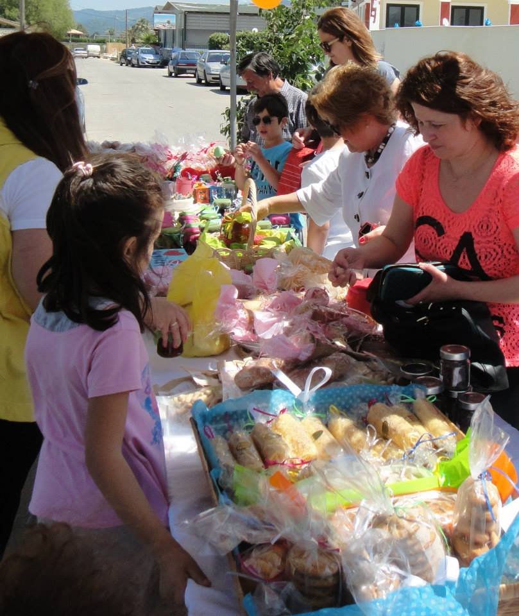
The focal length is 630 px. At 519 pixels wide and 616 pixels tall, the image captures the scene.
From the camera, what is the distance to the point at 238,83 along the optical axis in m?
21.8

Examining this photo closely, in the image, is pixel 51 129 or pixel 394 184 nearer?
pixel 51 129

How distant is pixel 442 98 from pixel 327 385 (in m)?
0.93

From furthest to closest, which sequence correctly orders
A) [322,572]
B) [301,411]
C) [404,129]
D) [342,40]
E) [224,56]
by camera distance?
[224,56] > [342,40] > [404,129] > [301,411] > [322,572]

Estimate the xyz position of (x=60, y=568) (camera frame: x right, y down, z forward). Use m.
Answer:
(-0.28, 0.37, 0.90)

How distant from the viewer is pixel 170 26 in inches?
2707

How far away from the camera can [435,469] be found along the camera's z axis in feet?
4.66

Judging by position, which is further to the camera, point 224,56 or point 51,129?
point 224,56

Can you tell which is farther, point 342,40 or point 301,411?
point 342,40

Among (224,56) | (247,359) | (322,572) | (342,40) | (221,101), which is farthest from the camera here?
(224,56)

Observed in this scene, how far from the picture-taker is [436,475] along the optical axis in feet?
4.53

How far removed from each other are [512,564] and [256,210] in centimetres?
233

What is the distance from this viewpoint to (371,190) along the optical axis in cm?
272

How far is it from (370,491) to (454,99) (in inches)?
49.0

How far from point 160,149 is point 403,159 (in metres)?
2.66

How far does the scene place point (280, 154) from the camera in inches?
183

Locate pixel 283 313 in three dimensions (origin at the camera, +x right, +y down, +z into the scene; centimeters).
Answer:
(8, 2, 225)

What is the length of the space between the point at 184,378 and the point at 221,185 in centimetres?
298

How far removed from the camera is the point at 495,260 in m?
1.89

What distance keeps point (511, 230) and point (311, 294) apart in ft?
2.43

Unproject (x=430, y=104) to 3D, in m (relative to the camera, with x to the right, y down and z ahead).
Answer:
(0.52, -0.62, 1.93)

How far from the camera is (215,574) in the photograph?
1.26m

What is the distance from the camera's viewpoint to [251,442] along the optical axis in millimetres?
1522
